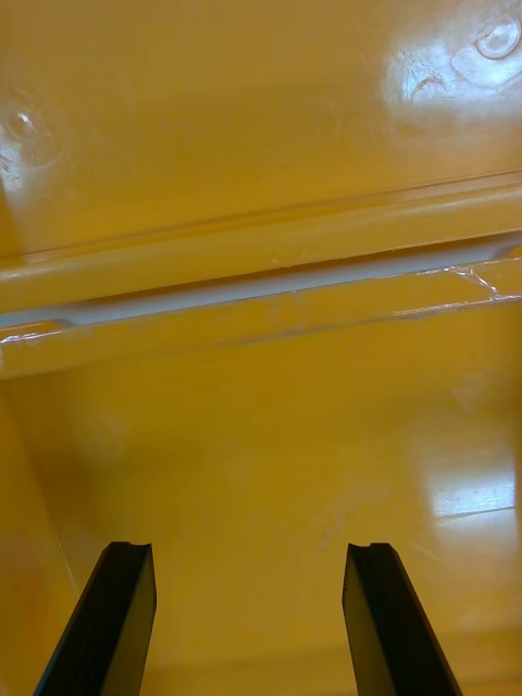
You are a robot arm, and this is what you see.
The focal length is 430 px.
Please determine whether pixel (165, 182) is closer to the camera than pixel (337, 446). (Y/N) Y
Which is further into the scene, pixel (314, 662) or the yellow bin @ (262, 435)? Comparing how far pixel (314, 662) and the yellow bin @ (262, 435) are from the camera, the farther is pixel (314, 662).
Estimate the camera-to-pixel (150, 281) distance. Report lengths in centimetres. From where the picture was taken, pixel (150, 281) is about 14.6 centimeters away.
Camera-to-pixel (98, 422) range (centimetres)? Pixel (98, 422) has a depth from the camera of 23.0 centimeters.
